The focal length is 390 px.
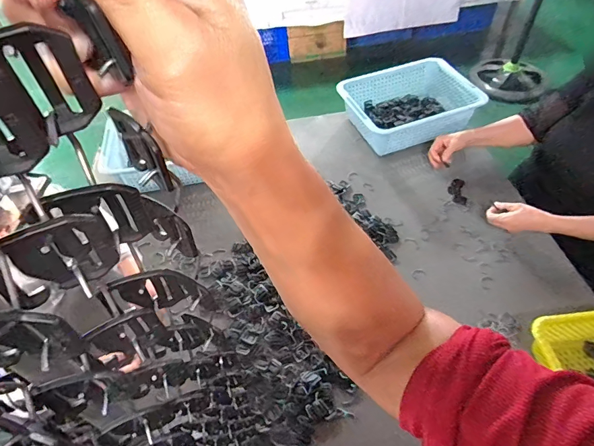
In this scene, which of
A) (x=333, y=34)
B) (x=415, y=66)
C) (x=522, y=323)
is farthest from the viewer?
(x=333, y=34)

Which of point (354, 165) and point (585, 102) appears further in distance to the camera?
point (354, 165)

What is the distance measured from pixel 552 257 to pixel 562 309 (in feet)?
0.46

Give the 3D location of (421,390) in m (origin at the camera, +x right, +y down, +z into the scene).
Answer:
(0.078, 0.105, 0.244)

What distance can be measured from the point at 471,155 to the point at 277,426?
0.88 meters

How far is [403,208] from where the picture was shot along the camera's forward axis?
1.06 meters

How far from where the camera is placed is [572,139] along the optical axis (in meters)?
1.07

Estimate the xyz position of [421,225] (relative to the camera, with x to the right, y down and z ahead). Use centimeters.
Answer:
(32.7, 0.6, 102.0)

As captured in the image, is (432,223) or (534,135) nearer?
(432,223)

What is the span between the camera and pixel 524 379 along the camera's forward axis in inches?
8.75

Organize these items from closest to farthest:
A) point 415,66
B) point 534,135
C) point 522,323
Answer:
point 522,323
point 534,135
point 415,66

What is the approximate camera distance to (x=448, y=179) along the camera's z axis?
1101mm

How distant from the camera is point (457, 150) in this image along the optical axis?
44.19 inches

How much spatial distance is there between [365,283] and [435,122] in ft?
3.33

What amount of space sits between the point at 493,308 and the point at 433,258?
0.17m

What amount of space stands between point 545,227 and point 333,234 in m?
0.95

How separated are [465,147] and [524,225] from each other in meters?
0.29

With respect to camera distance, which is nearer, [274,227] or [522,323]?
[274,227]

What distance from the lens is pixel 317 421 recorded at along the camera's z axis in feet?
2.42

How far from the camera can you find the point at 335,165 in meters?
1.16

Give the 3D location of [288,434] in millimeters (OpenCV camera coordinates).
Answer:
(-16, 392, 723)

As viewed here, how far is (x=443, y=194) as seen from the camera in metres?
1.08

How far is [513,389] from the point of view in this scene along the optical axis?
22.0 cm
